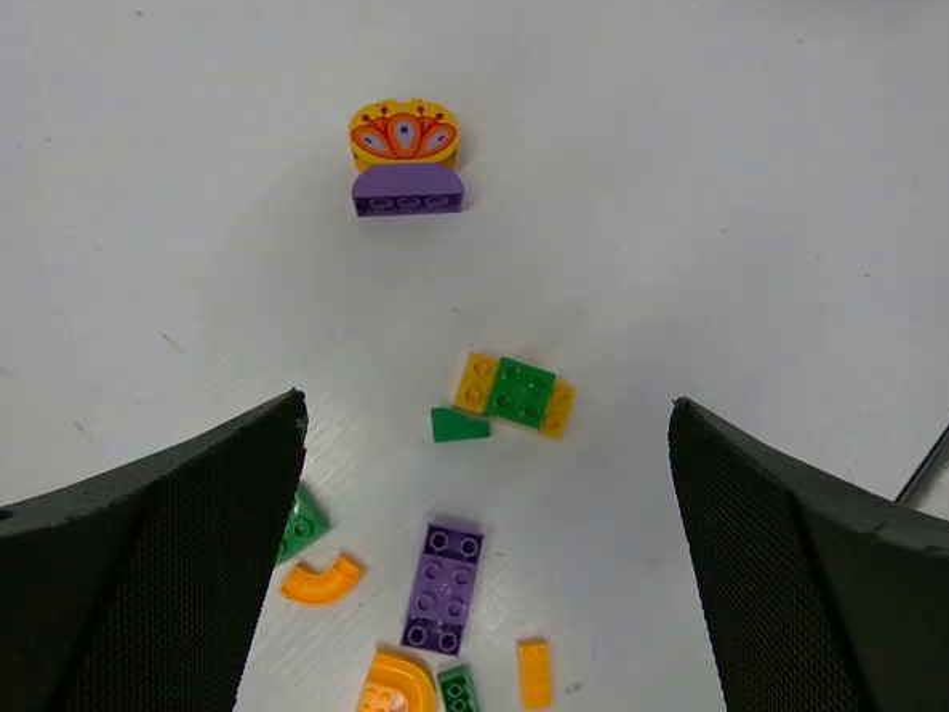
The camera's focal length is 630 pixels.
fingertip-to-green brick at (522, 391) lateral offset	right by 0.011 meters
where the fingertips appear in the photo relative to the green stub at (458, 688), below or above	above
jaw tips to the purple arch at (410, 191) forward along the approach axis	0.205 meters
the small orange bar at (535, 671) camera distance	0.338 meters
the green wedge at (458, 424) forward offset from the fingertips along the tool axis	0.101 meters
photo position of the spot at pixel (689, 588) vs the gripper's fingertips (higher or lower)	lower
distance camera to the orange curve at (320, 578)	0.332 meters
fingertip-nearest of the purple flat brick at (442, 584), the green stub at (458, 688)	the purple flat brick
